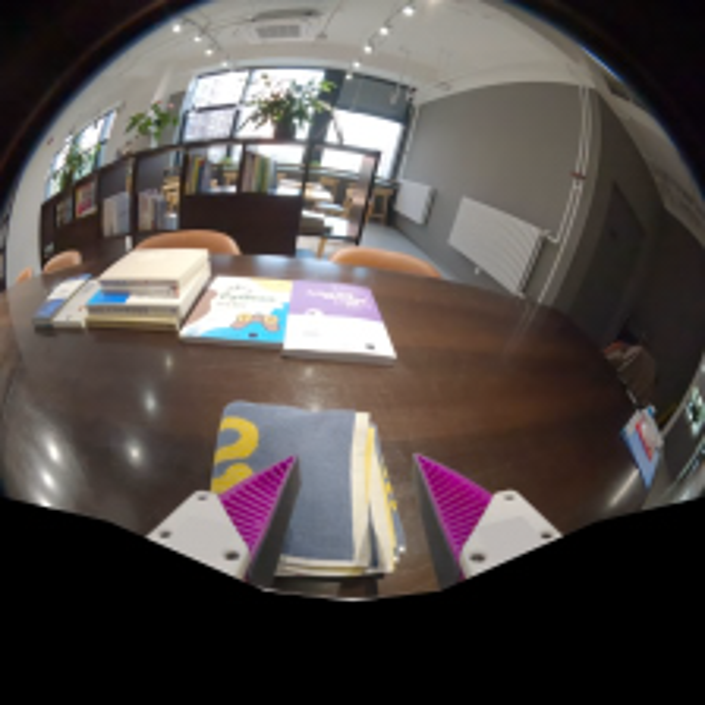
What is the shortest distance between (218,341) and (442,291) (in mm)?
636

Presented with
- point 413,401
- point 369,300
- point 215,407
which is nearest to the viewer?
point 215,407

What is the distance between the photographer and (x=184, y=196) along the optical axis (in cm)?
112.7

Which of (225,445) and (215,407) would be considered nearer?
(225,445)

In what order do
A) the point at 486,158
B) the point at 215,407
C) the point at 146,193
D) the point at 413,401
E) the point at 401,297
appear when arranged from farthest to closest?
the point at 486,158 → the point at 146,193 → the point at 401,297 → the point at 413,401 → the point at 215,407

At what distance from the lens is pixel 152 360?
34.2cm

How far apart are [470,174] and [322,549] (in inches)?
147.15

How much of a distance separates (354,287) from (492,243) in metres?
2.41

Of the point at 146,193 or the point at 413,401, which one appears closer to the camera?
the point at 413,401

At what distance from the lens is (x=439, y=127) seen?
3106mm

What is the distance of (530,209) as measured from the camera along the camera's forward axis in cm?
187.2

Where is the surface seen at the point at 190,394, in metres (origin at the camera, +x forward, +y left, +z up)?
(0.316, 0.215, -0.057)

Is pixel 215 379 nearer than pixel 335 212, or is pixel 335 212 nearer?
pixel 215 379

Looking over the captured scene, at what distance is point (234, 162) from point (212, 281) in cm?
512.6

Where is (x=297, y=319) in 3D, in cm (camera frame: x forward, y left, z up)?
(48.1, 9.9, 5.7)

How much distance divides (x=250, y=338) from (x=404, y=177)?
5.48 m

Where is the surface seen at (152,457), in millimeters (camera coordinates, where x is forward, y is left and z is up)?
(231, 227, -121)

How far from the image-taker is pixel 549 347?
2.201ft

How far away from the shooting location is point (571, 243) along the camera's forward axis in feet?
4.79

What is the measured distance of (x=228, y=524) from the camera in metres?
0.08

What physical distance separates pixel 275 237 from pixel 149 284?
109.6 cm

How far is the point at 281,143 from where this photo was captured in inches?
44.52

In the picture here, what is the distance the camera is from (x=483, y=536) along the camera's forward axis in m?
0.07
